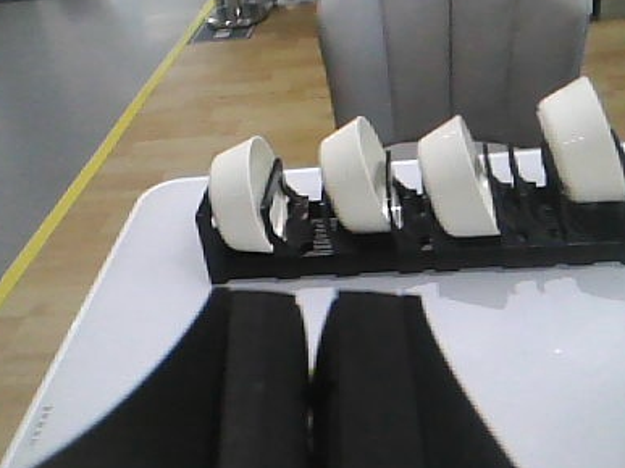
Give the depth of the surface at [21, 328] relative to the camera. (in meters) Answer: 2.089
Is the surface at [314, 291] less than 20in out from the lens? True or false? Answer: False
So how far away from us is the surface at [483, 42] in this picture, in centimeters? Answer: 146.8
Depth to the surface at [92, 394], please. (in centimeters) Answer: 67.1
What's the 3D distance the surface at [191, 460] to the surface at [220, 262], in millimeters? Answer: 693
